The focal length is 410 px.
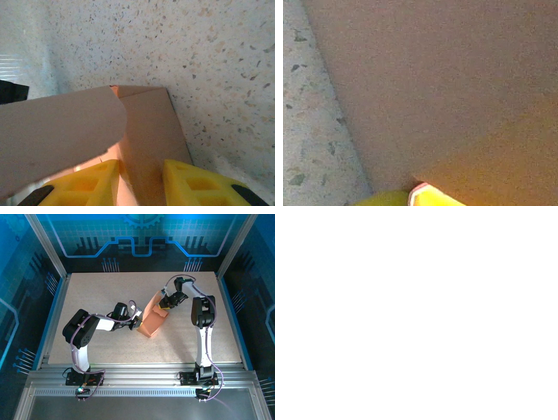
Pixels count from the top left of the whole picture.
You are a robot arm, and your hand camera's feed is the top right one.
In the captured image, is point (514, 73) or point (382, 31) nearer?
point (514, 73)

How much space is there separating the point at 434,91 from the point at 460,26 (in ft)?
0.046

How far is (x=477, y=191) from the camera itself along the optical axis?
75mm

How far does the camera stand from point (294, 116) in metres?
0.117

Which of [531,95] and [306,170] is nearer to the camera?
[531,95]

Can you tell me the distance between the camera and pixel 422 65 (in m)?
0.074

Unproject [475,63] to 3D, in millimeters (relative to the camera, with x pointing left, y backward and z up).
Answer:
(-8, -63, 6)

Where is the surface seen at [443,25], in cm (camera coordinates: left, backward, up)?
(-0.4, -6.6, 1.3)

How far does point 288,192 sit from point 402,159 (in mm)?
38

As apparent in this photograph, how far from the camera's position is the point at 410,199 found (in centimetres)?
8.8

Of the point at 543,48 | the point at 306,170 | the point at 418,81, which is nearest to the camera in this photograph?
the point at 543,48

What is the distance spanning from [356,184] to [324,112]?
0.075ft

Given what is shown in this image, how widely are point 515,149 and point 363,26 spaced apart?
44 mm

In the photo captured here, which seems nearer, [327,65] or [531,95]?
[531,95]

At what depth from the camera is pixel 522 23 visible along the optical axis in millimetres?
55

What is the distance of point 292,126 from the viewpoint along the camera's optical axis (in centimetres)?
11.5

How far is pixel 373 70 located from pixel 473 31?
35 mm

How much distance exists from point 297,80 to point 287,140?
19 millimetres

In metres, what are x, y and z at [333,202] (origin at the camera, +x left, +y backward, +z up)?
(0.024, -0.112, -0.027)

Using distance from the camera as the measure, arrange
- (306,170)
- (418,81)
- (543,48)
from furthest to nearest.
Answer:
(306,170) → (418,81) → (543,48)

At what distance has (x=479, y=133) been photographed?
66 millimetres

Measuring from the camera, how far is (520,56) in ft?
0.185

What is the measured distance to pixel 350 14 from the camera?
9.3 cm
